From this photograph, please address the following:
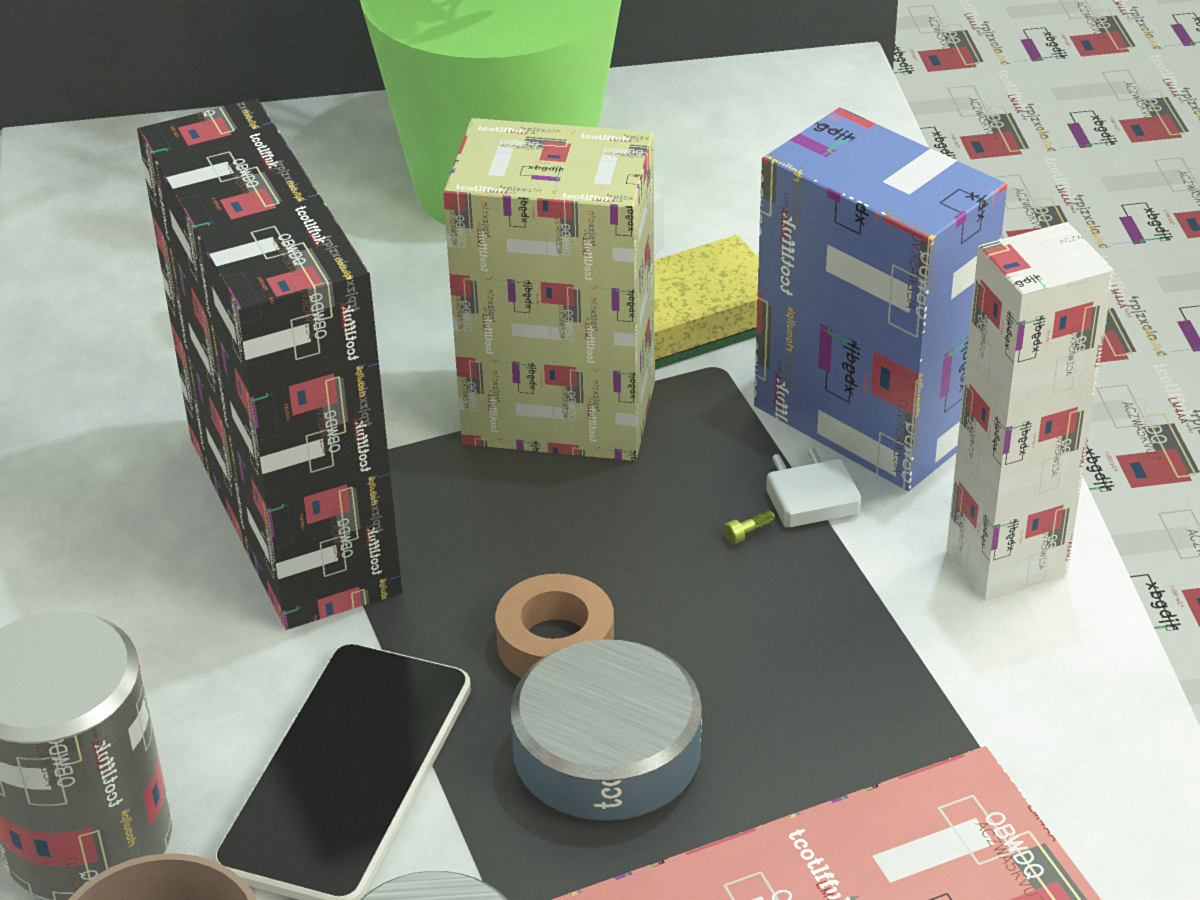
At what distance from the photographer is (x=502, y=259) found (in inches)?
45.63

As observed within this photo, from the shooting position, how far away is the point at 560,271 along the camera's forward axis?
115.8 centimetres

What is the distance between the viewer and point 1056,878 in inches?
39.62

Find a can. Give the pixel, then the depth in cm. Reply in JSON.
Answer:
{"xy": [75, 754], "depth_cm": 95.8}

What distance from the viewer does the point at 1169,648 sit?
2.166 meters

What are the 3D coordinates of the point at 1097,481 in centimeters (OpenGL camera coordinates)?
(49.0, -3.1, -234.0)

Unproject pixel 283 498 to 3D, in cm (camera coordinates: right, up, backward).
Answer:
(-14.5, -2.2, -109.0)

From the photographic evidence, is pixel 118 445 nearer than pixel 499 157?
No

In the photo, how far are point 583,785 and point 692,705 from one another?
6.2cm

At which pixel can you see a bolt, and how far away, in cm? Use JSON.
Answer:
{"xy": [741, 529], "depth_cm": 117.6}

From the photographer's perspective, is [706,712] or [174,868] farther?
[706,712]

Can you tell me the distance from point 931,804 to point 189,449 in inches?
17.47

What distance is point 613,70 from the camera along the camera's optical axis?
1520 mm

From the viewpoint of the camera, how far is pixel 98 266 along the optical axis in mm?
1370

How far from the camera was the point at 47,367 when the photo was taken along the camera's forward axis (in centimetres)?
130.0

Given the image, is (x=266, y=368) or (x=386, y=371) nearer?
(x=266, y=368)

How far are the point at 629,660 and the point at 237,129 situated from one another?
31.1cm

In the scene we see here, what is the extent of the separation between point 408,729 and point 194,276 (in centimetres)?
23.0

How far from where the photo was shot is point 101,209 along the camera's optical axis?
141.4cm
